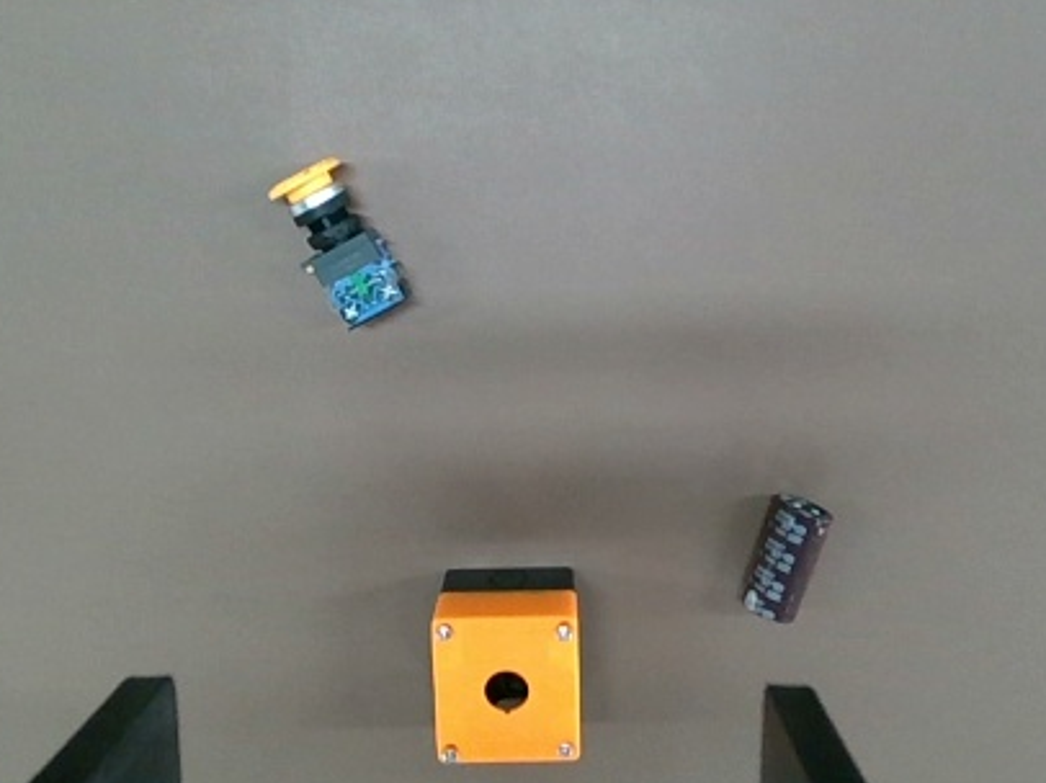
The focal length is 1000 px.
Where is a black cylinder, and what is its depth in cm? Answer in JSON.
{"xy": [789, 557], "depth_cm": 51.5}
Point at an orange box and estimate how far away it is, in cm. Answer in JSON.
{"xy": [508, 673], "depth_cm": 50.2}
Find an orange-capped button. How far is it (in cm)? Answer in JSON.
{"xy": [341, 256], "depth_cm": 48.7}
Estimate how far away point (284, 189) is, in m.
0.483
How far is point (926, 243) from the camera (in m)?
0.511
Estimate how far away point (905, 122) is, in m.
0.499
